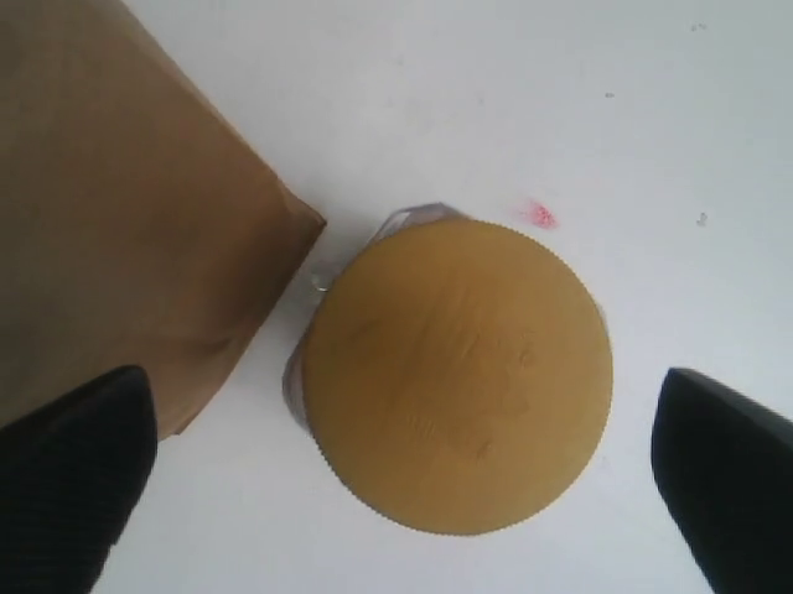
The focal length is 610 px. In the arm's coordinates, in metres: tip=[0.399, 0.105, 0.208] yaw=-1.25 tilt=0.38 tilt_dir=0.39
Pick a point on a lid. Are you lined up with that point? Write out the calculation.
Lid: at (459, 373)
Going straight down, the gripper lands at: (401, 391)
Offset right in the image ~ 0.018 m
Offset up in the image ~ 0.006 m
Image right, in the arm's axes = (cos(yaw), sin(yaw)) = (cos(-1.25), sin(-1.25)) = (0.315, -0.949)
Image up, in the arm's axes = (-sin(yaw), cos(yaw)) = (0.949, 0.315)
Move = offset right * image right + offset up * image up = 0.018 * (0.315, -0.949) + 0.006 * (0.949, 0.315) = (0.011, -0.015) m
New position = tip + move = (0.399, 0.105) + (0.011, -0.015) = (0.410, 0.090) m
Distance to move = sqrt(0.011**2 + (-0.015)**2) = 0.019 m
Lined up (within 0.02 m)? 0.019 < 0.02, so yes
